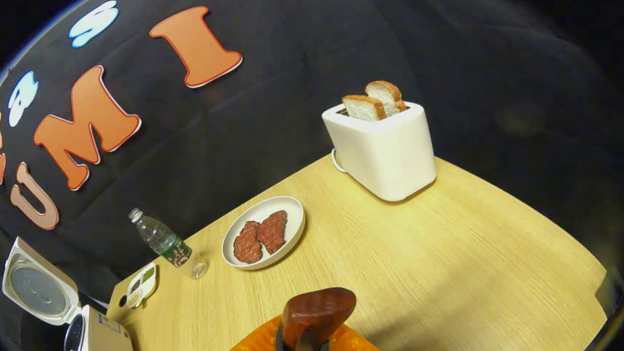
lens-to-point at (478,287) distance: 0.198 metres.
the point at (398,257) observed depth: 0.298 metres.
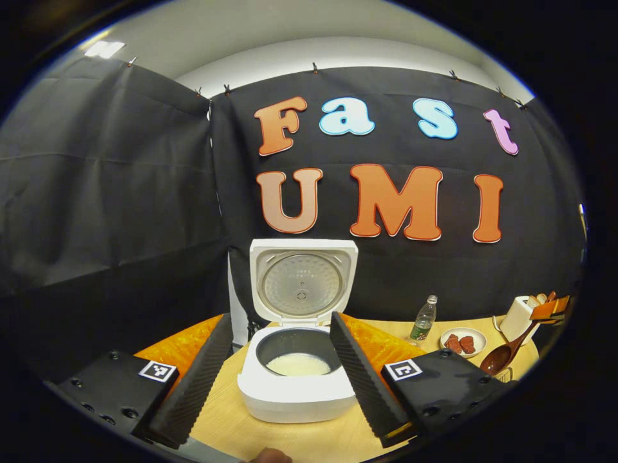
lens-to-point at (260,225) distance: 1.061 metres.
the point at (250,229) observed depth: 1.080 metres.
